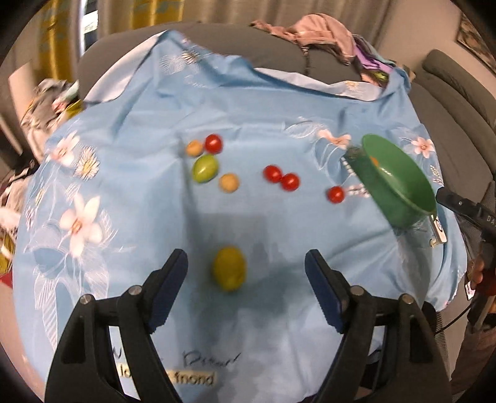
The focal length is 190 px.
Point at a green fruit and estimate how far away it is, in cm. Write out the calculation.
Location: (205, 168)
Edge pixels: (203, 154), (206, 182)
Size in the image = sqrt((206 - 203)^2 + (182 - 154)^2) = 28 px
Physical size ≈ 3.9 cm
Distance from the camera = focal length * physical size / size in the image = 190 * 3.9 / 28 = 26.5 cm
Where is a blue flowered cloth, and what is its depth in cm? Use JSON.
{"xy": [279, 108], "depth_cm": 43.9}
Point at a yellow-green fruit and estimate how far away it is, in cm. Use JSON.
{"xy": [228, 268], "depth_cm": 17.3}
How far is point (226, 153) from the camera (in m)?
0.308
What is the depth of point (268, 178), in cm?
28.1
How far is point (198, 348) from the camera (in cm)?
13.5
